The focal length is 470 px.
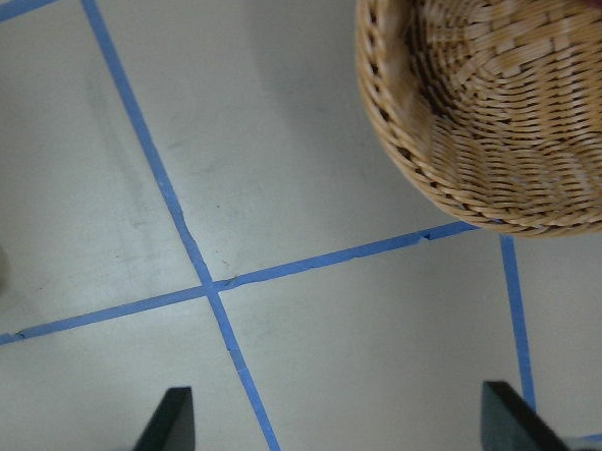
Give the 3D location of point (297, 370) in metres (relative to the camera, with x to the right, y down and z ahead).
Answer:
(-0.003, 0.127, 0.415)

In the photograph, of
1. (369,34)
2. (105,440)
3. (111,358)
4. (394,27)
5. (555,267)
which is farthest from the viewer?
(105,440)

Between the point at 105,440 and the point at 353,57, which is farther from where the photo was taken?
the point at 105,440

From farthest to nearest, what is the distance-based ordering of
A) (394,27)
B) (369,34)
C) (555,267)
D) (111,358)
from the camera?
(111,358)
(555,267)
(394,27)
(369,34)

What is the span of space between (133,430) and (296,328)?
19.7cm

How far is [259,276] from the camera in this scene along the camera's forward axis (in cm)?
38.1

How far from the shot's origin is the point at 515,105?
311mm

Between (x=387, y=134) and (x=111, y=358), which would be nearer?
(x=387, y=134)

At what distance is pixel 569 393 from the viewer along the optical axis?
412 mm

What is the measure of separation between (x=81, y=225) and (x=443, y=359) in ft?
1.044

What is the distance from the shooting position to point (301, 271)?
378mm

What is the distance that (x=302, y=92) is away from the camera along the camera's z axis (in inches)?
12.77

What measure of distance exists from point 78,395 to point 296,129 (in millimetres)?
321

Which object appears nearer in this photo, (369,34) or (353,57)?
(369,34)

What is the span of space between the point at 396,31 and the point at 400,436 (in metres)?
0.353

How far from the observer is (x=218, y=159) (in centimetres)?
34.6

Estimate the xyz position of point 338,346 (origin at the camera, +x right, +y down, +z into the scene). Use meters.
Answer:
(0.032, 0.104, 0.404)

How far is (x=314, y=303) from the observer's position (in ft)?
1.276

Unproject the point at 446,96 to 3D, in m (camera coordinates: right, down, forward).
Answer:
(0.097, -0.086, 0.313)

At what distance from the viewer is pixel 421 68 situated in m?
0.307

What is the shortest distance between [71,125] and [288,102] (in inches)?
6.24

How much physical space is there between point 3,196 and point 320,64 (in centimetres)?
26.3

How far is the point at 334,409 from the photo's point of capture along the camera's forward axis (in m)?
0.431
